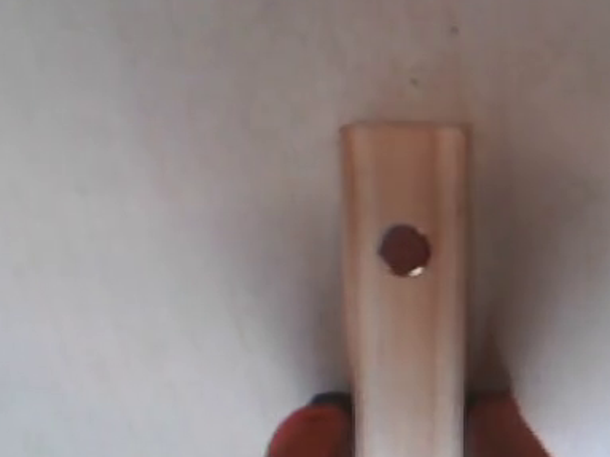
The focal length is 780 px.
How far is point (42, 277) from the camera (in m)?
0.132
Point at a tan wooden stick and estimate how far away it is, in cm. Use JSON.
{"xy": [405, 171], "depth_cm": 10.9}
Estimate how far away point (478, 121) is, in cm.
11.3
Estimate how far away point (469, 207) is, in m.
0.112
